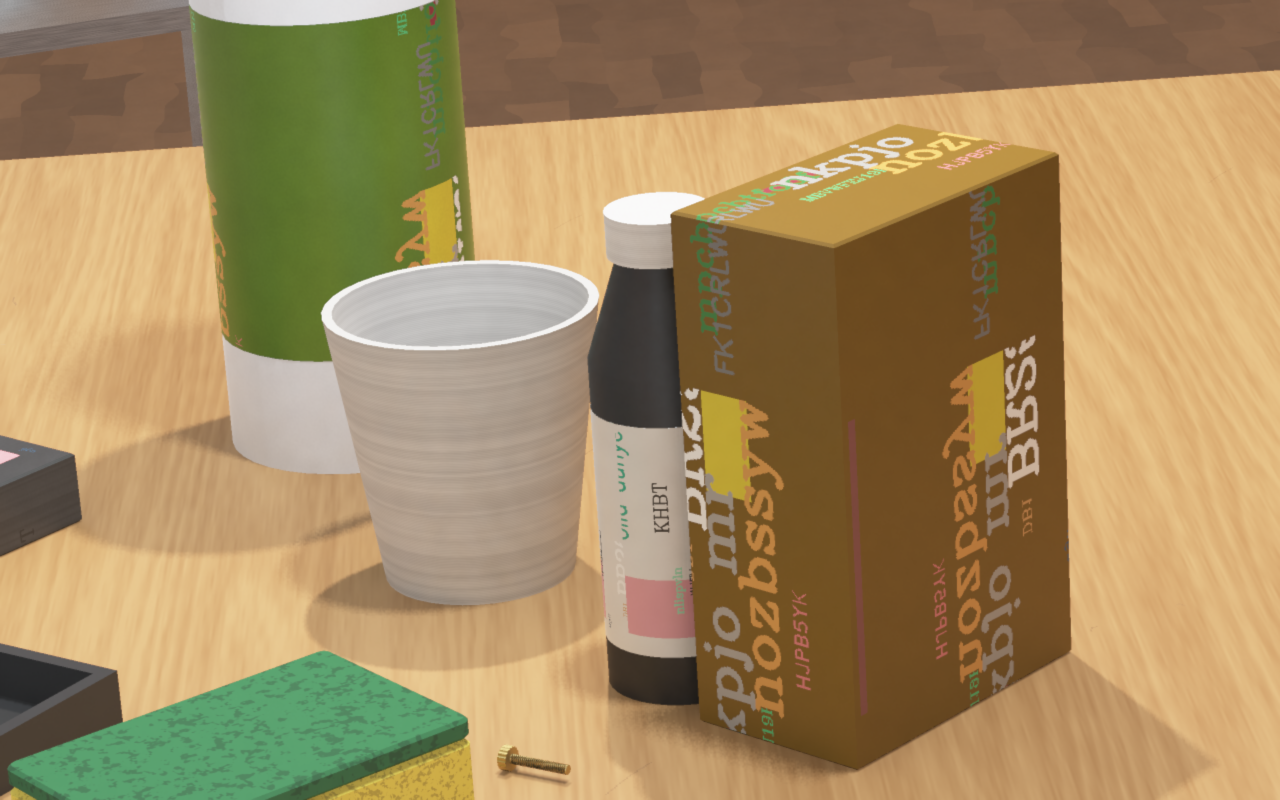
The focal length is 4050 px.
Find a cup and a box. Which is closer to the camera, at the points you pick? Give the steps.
Cup: at (468, 422), depth: about 121.3 cm
Box: at (874, 438), depth: about 109.1 cm
Compare the depths: 109.1 < 121.3
Closer: box
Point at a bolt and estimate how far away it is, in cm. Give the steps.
Position in the image: (513, 759)
Edges: (498, 755), (568, 773)
Span in pixels = sqrt((568 - 498)^2 + (773 - 755)^2) = 72 px
True span: about 2.1 cm
Distance from the camera = focal length * true span / span in pixels = 4050 * 2.1 / 72 = 118.1 cm
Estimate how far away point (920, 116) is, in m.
1.721
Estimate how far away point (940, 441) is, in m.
1.114
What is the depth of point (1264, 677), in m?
1.157
